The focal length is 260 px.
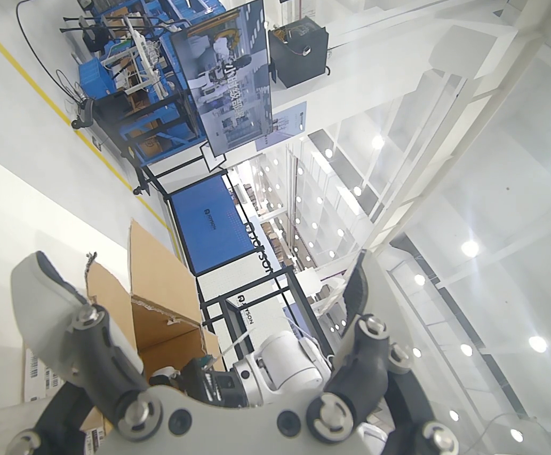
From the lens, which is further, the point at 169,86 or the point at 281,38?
the point at 281,38

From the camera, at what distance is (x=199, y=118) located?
277.3cm

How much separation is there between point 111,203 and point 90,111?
821 millimetres

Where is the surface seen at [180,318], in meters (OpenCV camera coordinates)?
(-0.181, 0.175, 0.461)

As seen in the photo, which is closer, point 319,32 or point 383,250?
point 319,32

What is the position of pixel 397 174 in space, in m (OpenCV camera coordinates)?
(3.398, -1.484, 7.756)

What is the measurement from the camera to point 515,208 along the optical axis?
267.28 inches

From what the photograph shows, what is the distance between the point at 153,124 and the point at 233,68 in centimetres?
121.0

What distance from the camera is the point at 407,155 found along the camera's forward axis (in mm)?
7338

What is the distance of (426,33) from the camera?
409.2 cm

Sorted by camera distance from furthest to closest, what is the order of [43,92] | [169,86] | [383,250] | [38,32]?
[383,250], [169,86], [38,32], [43,92]

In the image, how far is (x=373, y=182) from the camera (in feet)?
27.43

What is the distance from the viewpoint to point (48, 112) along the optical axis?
5.461ft

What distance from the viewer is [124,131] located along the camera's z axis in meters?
2.67

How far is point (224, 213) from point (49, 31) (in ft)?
9.35

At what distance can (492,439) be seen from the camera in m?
7.64

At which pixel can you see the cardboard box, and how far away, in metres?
(160, 287), 0.400 metres

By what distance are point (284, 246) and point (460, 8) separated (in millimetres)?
6257
